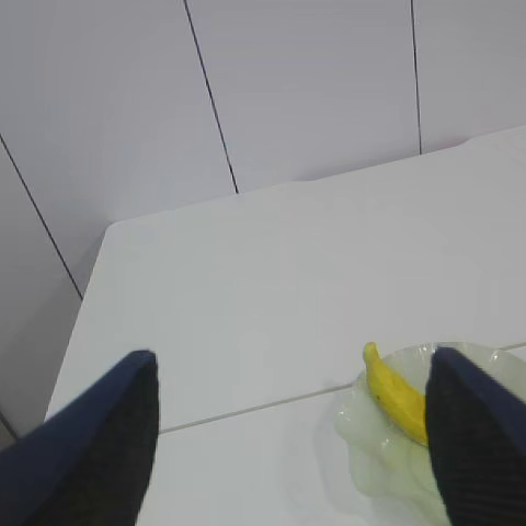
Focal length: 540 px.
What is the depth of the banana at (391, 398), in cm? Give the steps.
Real size ≈ 3.6 cm
Endpoints: (381, 408), (407, 384)
Apparent size = √((407 − 381)² + (408 − 384)²) = 35 px
Distance = focal length × real size / apparent size = 540 × 3.6 / 35 = 55.5 cm
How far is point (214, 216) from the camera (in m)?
1.098
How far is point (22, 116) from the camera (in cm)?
102.5
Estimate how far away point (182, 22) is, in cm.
96.5
